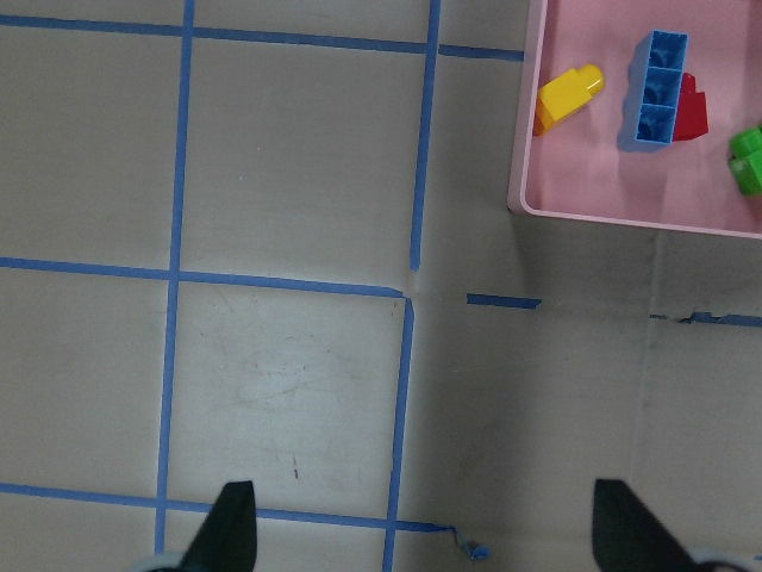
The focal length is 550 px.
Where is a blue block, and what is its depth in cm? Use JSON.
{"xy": [657, 66], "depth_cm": 50.5}
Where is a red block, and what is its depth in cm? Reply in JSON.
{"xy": [692, 124], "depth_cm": 50.3}
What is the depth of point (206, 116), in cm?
54.4
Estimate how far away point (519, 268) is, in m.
0.55
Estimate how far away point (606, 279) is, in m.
0.55
